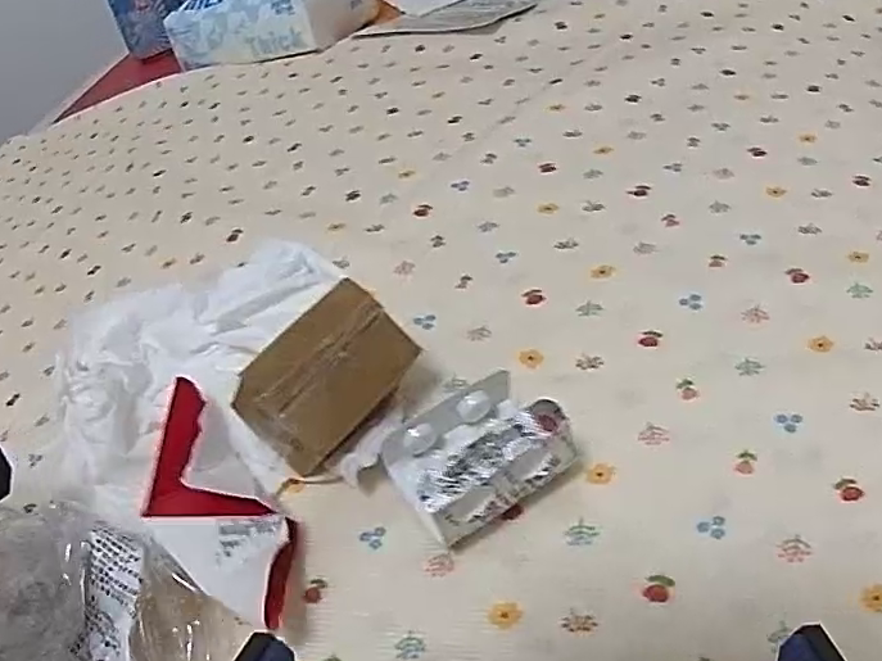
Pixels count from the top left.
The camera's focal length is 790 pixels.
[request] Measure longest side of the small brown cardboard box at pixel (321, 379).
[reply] 49 millimetres
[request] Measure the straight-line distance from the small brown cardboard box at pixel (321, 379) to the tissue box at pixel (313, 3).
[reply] 386 millimetres
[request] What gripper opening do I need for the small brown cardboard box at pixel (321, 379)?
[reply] 34 millimetres
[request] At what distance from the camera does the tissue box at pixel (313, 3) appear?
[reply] 464 millimetres
